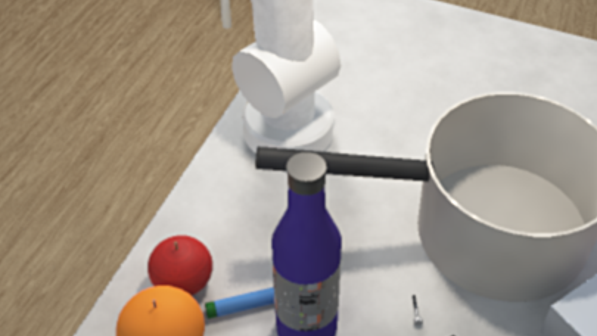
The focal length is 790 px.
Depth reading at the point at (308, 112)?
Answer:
about 35.9 in
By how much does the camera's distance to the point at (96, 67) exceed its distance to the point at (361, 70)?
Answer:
about 53.5 in
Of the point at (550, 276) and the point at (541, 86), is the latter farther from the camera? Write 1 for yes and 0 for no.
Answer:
1
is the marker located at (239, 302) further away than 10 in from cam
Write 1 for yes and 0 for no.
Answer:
1
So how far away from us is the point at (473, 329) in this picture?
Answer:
about 30.4 in
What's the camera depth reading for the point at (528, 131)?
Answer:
about 34.3 in
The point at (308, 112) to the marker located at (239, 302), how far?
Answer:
about 9.6 in
